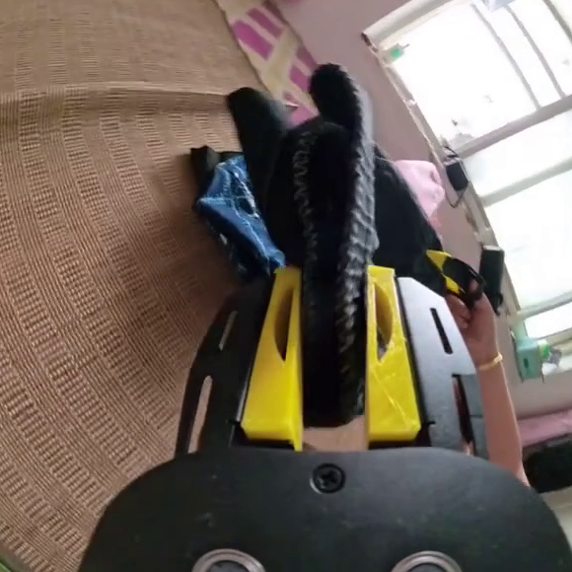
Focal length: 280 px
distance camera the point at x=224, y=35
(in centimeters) The point at x=224, y=35 sits about 75 centimeters away.
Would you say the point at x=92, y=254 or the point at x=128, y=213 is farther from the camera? The point at x=128, y=213 is further away.
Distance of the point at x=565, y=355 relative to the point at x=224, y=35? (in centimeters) 266 centimeters
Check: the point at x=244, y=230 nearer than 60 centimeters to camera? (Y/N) Y
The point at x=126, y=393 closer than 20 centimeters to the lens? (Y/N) N
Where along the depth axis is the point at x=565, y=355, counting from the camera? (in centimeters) Approximately 126 centimeters.
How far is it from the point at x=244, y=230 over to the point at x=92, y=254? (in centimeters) Around 25 centimeters, point to point.
